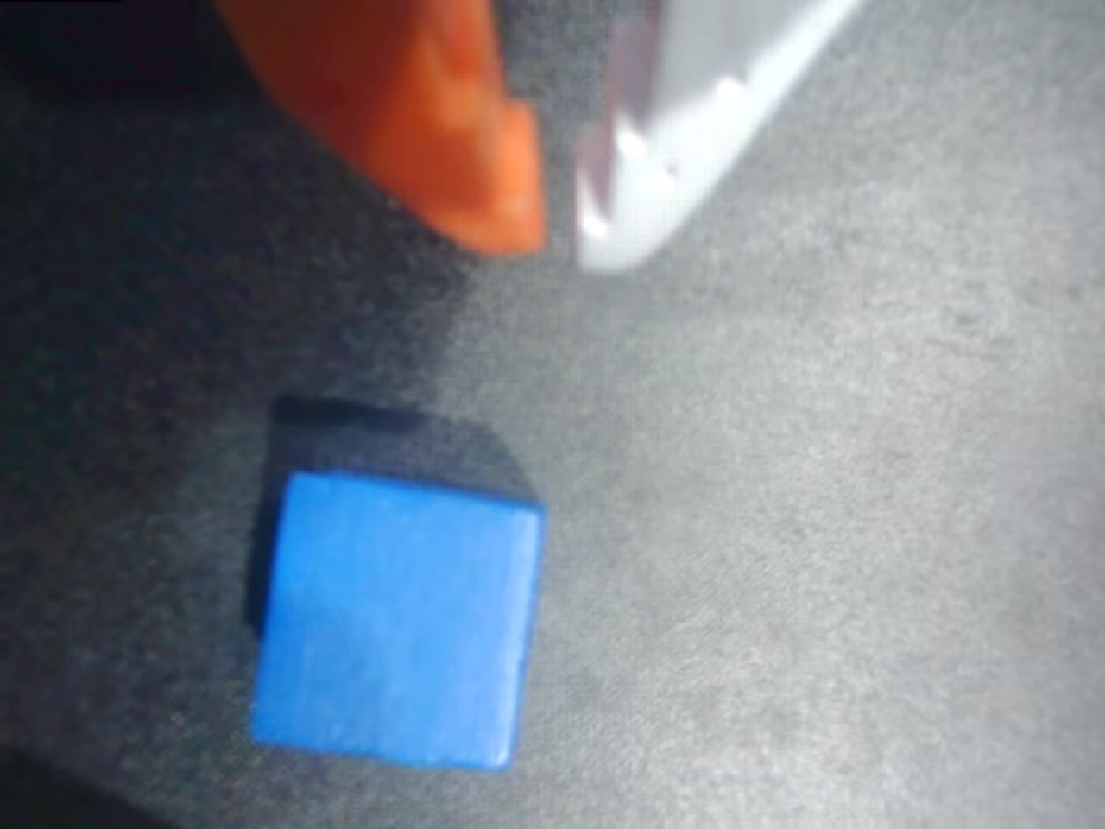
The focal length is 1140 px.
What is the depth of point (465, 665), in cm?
12.4
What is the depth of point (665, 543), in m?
0.160
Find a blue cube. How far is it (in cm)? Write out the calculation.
Location: (397, 626)
Edges: (379, 758), (418, 486)
Span in pixels = sqrt((418 - 379)^2 + (758 - 486)^2) = 275 px
Real span: about 3.0 cm
Depth = focal length * real span / span in pixels = 1140 * 3.0 / 275 = 12.4 cm
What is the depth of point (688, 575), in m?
0.160
